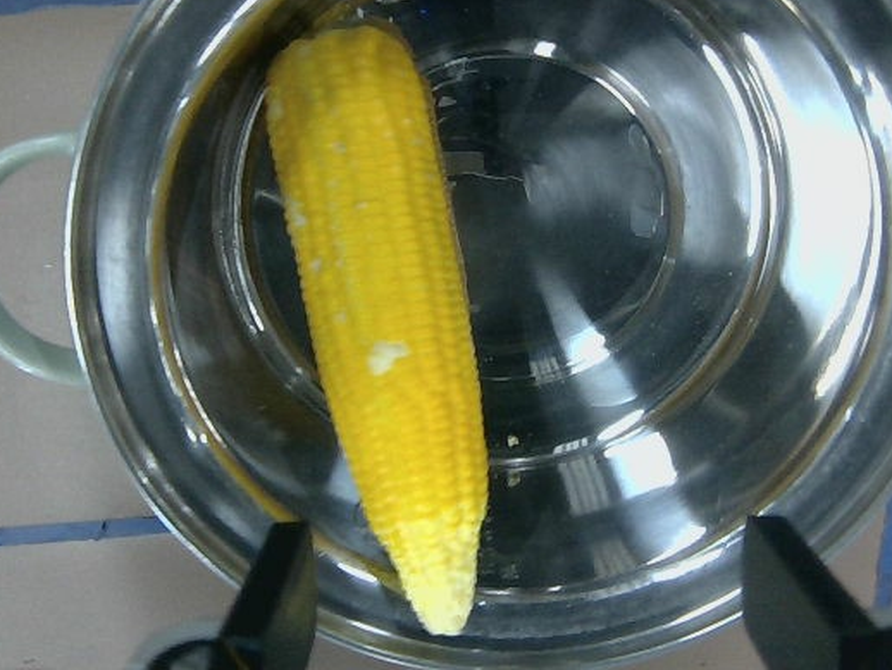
- jaw tip to the corn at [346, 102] distance (centimeters): 11.7
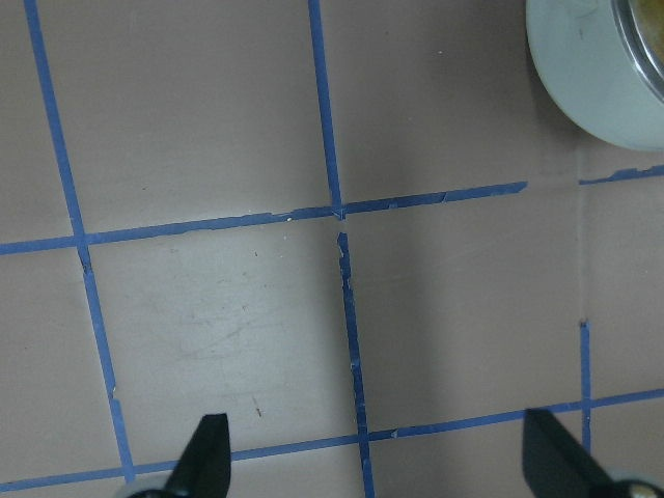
- jaw tip to the lid distance (centimeters): 32.3
